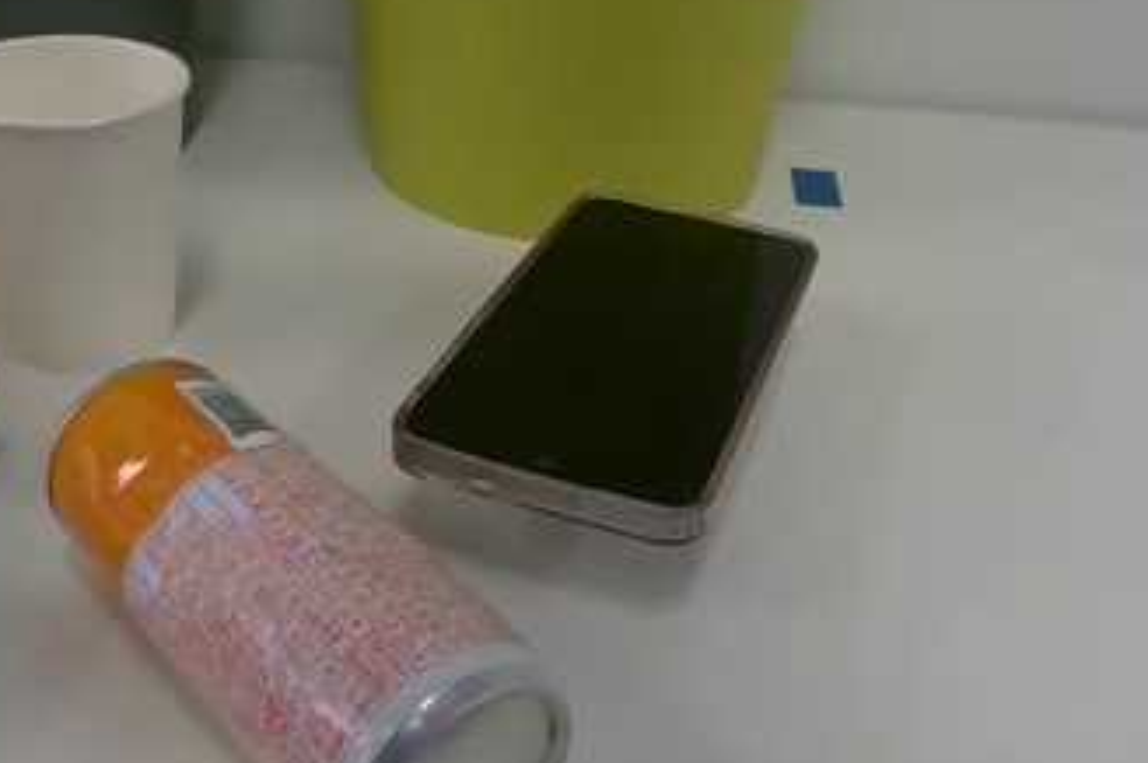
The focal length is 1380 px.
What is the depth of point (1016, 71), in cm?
63.2
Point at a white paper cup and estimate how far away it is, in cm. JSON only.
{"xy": [71, 176], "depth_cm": 36.8}
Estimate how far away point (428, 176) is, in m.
0.510
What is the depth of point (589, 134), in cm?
47.9
